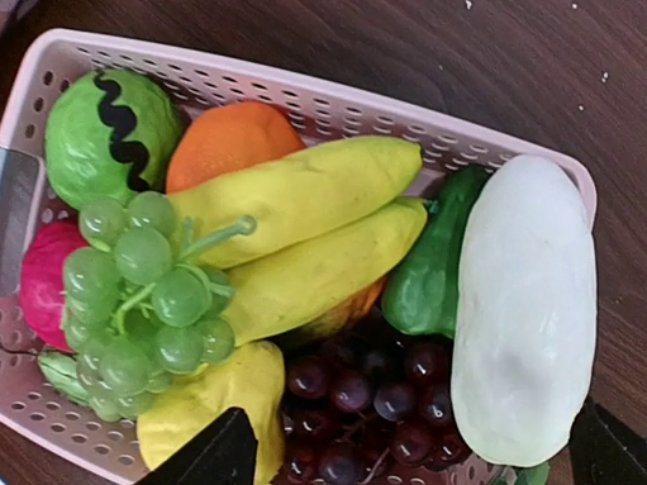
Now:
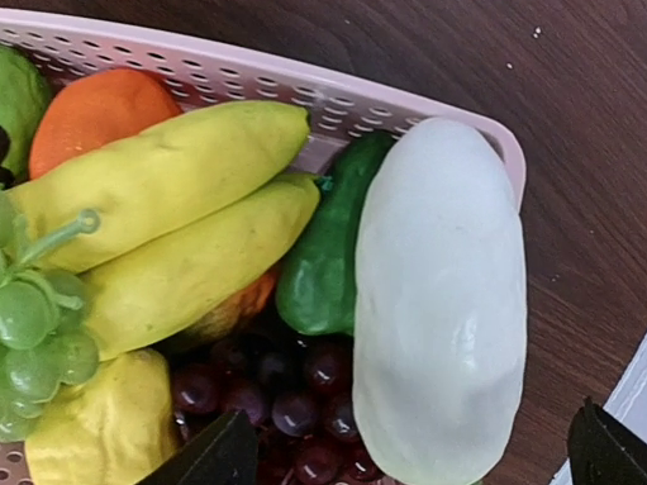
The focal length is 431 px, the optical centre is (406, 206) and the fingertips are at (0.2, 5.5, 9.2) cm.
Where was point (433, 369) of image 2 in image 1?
[524, 354]
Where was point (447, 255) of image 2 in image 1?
[537, 262]
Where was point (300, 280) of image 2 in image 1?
[407, 287]
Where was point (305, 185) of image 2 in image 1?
[417, 207]
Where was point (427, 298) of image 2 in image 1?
[520, 296]
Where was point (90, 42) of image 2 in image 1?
[228, 77]
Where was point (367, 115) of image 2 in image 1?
[466, 151]
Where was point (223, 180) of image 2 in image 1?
[356, 199]
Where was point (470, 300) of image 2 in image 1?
[553, 299]
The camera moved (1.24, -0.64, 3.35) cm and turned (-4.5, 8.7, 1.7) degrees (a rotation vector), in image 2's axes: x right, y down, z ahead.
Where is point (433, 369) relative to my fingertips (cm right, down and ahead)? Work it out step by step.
Match in image 1: (524, 354)
Lens distortion: significant, but it mostly cancels in the depth
Corrected for the turn = (524, 354) rotated by (4.5, -8.7, -1.7) degrees = (458, 311)
Shift in y = 311 - 369 = -58 px
Pixels from centre = 311 - 206 = 105 px
Depth = (focal length × move down - pixels from centre × move ahead) / shift = (431 × (-0.64) - 105 × 3.35) / (-58) = (-275.84 - 351.75) / (-58) = -627.59 / (-58) = 10.8 cm
Right of the camera ≈ 0.7 cm
Down from the camera ≈ 4.3 cm
From the fingertips = (right, down, depth) - fingertips = (0.7, 4.3, 10.8) - (0.2, 5.5, 9.2) = (0.5, -1.2, 1.6) cm
If I closed now, would that point be between the fingertips? no
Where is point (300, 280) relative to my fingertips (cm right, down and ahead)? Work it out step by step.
Match in image 1: (407, 287)
Lens distortion: too large to triangulate
Estimated depth ≈ 15.6 cm
Right of the camera = (x - centre x) × depth / focal length = (300 - 406) × 15.6 / 431 = -3.8 cm
Down from the camera = (y - centre y) × depth / focal length = (280 - 206) × 15.6 / 431 = 2.7 cm
From the fingertips = (right, down, depth) - fingertips = (-3.8, 2.7, 15.6) - (0.2, 5.5, 9.2) = (-4.0, -2.8, 6.4) cm
If I closed now, would that point be between the fingertips? no
